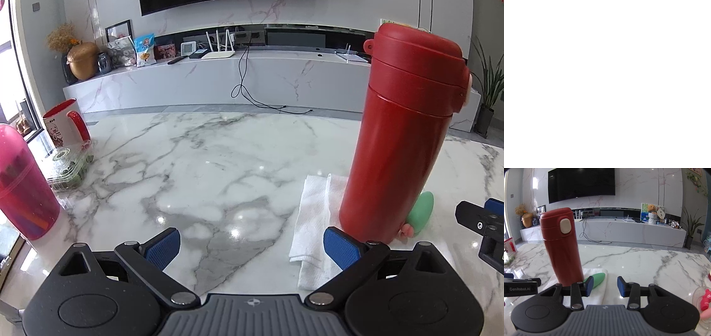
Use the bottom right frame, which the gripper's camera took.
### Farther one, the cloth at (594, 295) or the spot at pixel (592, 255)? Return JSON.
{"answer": "spot at pixel (592, 255)"}

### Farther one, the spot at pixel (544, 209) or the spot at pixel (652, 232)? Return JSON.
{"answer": "spot at pixel (544, 209)"}

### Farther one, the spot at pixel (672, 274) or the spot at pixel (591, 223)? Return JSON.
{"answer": "spot at pixel (591, 223)"}

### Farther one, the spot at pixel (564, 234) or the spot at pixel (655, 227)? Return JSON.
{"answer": "spot at pixel (655, 227)"}

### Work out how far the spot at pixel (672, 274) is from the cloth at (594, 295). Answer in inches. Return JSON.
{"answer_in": 9.6}

